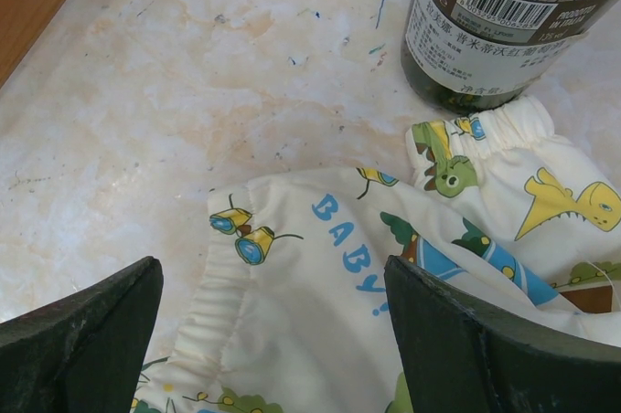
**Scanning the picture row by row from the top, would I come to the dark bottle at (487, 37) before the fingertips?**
Yes.

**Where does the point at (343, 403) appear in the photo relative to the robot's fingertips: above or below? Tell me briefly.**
In the photo, the point at (343, 403) is below the robot's fingertips.

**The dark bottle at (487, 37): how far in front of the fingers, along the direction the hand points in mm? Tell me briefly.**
66 mm ahead.

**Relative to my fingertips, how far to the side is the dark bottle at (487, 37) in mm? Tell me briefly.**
Should be 81 mm right.

